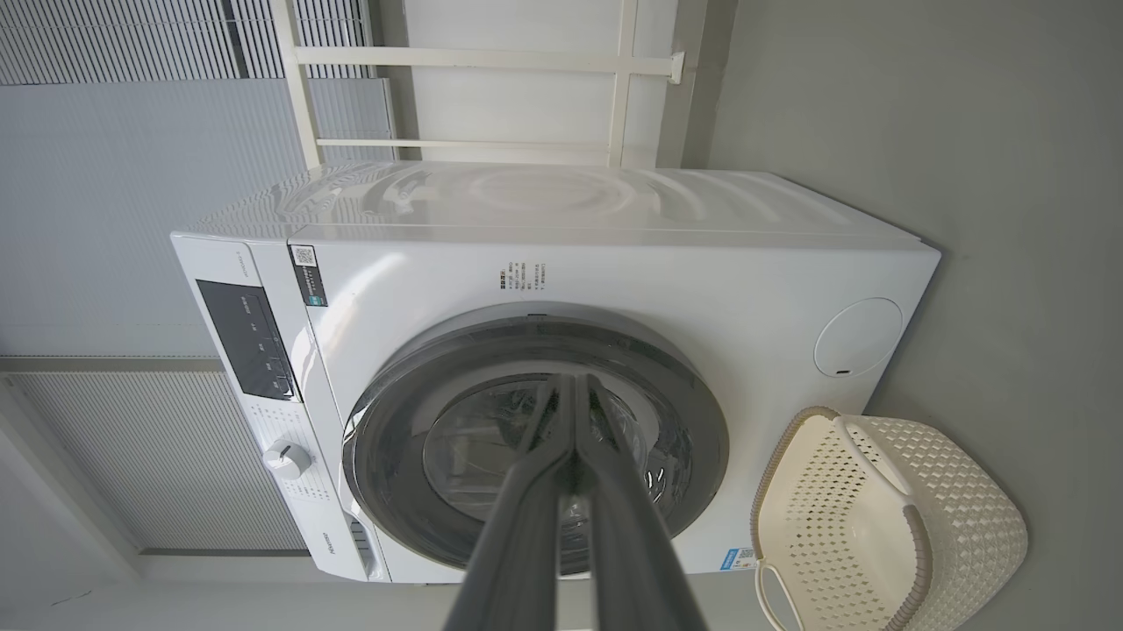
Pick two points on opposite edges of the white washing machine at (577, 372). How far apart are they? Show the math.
Physical size ≈ 74.6 cm
Opposite edges: (228, 372), (882, 372)
Size in the image = 882 - 228 = 654 px
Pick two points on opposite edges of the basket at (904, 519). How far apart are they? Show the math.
Physical size ≈ 29.5 cm
Opposite edges: (753, 519), (1022, 519)
Size in the image = 1022 - 753 = 269 px
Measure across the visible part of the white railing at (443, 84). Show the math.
Physical size ≈ 78.3 cm
Opposite edges: (288, 84), (629, 84)
Size in the image = 629 - 288 = 341 px
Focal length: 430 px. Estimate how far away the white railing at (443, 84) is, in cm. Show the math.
Depth = focal length × physical size / size in the image = 430 × 78.3 / 341 = 98.7 cm
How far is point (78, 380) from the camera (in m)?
1.408
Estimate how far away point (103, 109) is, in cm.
105.3
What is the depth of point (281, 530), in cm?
179.8
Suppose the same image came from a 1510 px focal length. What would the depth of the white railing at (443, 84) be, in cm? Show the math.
Depth = focal length × physical size / size in the image = 1510 × 78.3 / 341 = 346.7 cm
